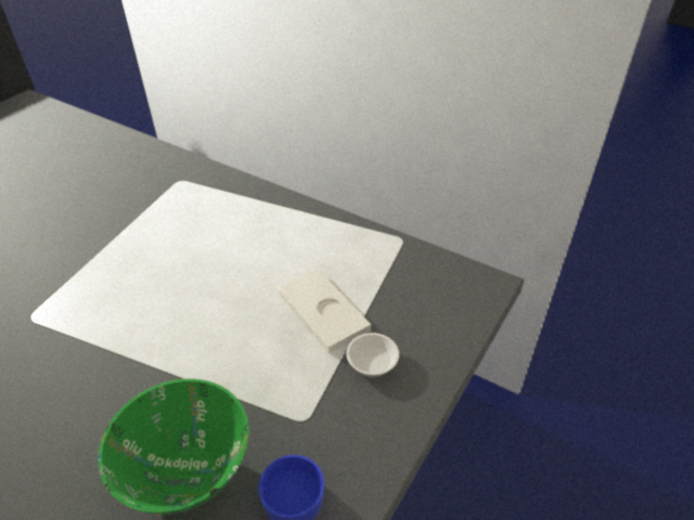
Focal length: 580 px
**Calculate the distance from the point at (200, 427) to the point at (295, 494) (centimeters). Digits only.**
12.6

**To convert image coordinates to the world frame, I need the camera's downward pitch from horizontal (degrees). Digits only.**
43

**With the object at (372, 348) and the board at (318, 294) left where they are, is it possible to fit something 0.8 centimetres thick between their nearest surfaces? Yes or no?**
Yes

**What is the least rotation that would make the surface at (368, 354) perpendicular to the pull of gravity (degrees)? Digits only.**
0

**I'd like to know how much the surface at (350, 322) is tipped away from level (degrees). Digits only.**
0

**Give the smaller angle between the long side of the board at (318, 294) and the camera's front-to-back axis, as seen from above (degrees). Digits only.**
34

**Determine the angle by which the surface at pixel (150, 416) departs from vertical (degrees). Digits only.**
29

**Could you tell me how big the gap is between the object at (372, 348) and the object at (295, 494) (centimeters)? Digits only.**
12.7

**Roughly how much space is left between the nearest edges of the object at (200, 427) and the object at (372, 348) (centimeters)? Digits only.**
14.9

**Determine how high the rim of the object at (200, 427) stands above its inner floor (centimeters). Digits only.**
6.5

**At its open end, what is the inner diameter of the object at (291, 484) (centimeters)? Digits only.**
5.9

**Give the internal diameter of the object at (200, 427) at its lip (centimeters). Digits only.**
13.5

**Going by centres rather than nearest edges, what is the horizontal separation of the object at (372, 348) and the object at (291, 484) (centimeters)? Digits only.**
19.0

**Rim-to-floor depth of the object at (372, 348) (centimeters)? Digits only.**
1.4

